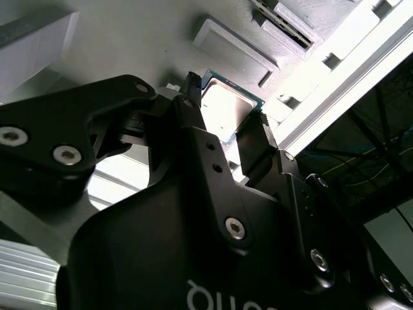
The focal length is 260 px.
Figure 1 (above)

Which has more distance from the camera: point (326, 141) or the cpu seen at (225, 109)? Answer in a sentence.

Point (326, 141) sits farther back.

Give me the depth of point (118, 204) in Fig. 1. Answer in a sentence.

I'd say 68 mm.

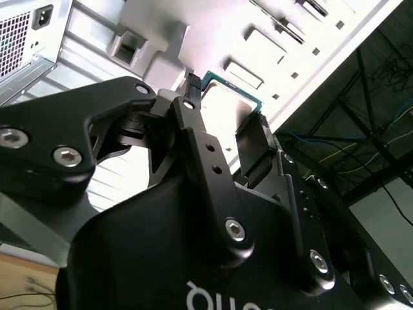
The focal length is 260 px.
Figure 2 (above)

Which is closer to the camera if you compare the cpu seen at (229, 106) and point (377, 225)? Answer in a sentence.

The cpu seen at (229, 106) is nearer.

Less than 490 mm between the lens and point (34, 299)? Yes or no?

no

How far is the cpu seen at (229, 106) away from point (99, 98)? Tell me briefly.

Around 79 mm, point to point.

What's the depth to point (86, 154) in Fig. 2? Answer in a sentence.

It's about 68 mm away.

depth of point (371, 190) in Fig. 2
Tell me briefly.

Looks like 1237 mm.

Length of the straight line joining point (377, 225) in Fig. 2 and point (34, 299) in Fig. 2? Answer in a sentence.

It's about 1580 mm.

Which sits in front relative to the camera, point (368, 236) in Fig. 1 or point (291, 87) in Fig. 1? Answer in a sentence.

Point (368, 236) in Fig. 1 is in front.

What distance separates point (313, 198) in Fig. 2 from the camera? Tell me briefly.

Maybe 102 mm.

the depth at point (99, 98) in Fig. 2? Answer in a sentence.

Its depth is about 90 mm.

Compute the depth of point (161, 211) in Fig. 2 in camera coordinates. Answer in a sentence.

The camera is 70 mm from point (161, 211) in Fig. 2.

